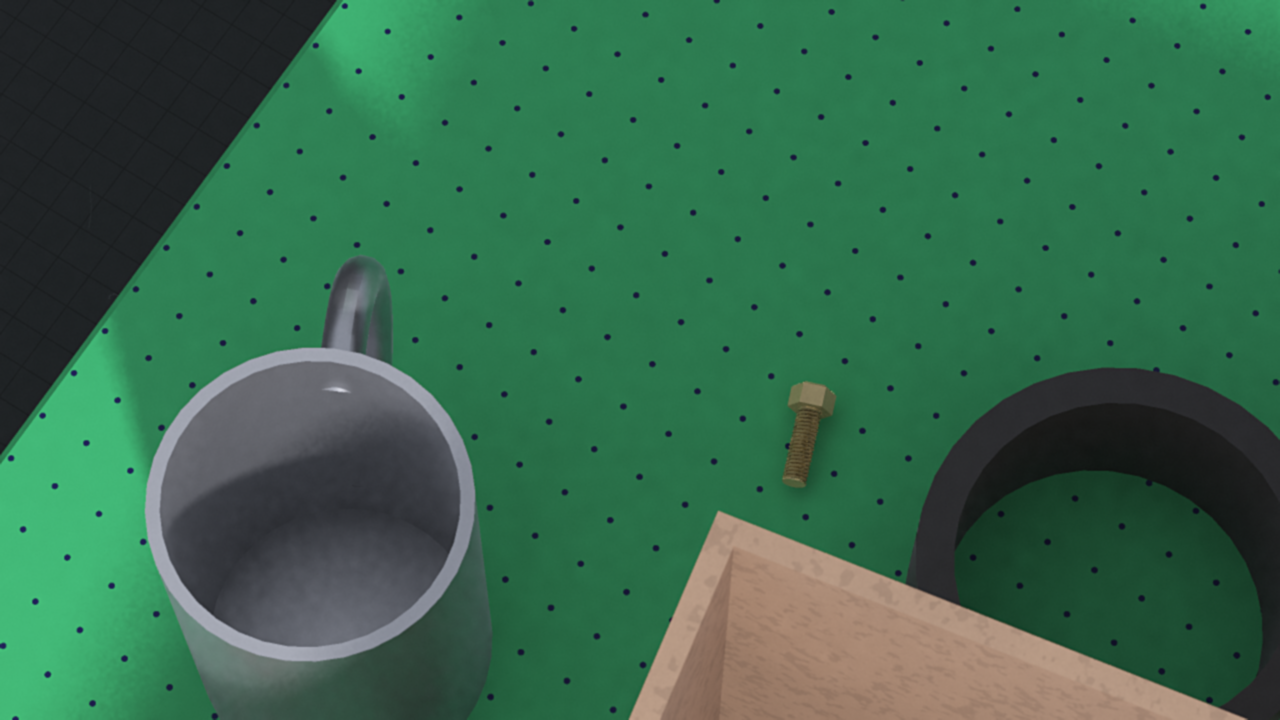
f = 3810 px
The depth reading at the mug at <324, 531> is 35 inches.
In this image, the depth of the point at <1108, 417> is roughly 34 inches.
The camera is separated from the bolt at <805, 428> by 35 inches.
